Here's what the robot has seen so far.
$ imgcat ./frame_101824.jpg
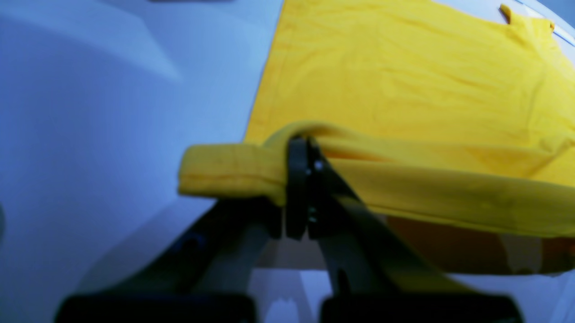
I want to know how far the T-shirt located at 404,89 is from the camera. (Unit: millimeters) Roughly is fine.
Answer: 335
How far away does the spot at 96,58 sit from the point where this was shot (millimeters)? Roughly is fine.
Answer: 259
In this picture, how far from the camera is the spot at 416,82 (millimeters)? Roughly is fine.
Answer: 344
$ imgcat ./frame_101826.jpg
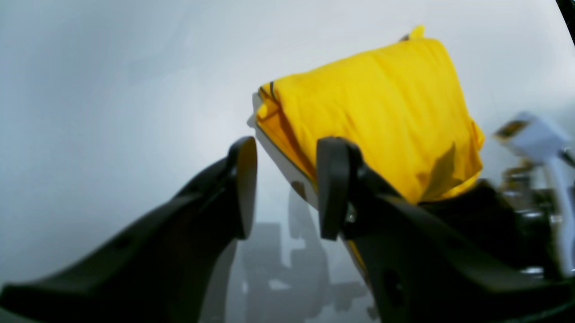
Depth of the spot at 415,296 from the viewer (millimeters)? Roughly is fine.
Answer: 64
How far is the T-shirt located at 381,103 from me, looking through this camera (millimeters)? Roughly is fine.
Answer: 204
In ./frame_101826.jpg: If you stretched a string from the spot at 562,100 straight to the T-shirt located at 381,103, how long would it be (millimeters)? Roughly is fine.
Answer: 635
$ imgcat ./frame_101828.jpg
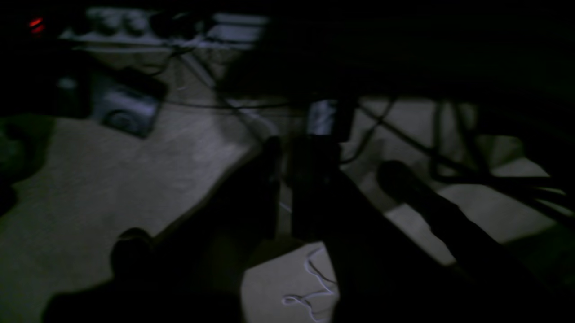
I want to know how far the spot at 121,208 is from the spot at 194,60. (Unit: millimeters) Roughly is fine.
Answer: 486
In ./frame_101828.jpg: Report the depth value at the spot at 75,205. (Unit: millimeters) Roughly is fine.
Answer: 681
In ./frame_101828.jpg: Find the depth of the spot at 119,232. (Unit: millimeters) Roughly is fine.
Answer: 744
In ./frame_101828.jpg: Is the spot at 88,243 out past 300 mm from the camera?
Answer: Yes
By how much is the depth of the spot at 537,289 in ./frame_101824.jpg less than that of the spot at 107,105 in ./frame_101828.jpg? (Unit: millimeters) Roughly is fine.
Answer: 295
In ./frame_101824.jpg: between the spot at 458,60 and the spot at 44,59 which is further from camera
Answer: spot at 458,60
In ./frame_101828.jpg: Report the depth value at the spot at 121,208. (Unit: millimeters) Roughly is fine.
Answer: 705
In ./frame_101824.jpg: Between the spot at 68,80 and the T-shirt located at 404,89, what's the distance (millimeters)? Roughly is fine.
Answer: 391
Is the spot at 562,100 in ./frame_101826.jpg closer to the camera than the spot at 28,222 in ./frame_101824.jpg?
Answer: No
